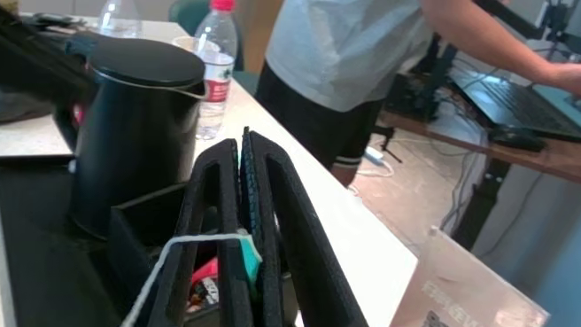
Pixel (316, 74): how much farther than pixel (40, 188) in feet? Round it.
Approximately 2 feet.

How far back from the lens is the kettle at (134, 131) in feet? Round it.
The kettle at (134, 131) sits about 2 feet away.

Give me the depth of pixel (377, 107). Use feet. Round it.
That's 5 feet.

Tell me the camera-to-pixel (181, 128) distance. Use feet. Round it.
2 feet.

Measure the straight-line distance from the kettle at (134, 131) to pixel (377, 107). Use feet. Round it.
It's about 3 feet.

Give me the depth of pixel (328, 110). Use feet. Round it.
Looks like 4 feet.

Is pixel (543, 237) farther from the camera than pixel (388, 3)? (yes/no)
yes

